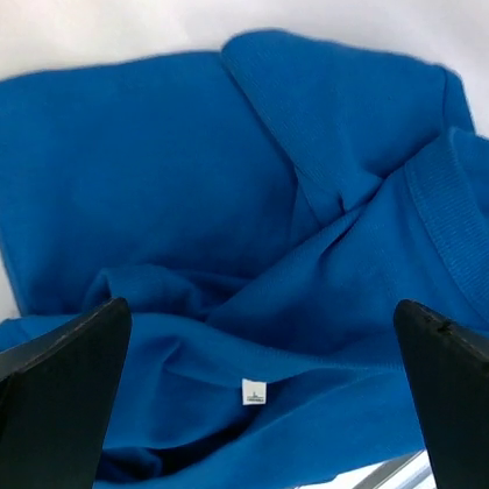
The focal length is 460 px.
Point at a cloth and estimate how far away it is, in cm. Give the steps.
Location: (282, 217)
Endpoints: (215, 53), (349, 470)
Apparent size = sqrt((349 - 215)**2 + (470 - 53)**2) = 438 px
Physical size ~ 22.3 cm
Depth = focal length * physical size / apparent size = 460 * 22.3 / 438 = 23.4 cm
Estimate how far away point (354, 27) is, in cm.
23.3
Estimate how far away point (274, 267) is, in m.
0.216
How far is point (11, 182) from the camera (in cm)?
22.7
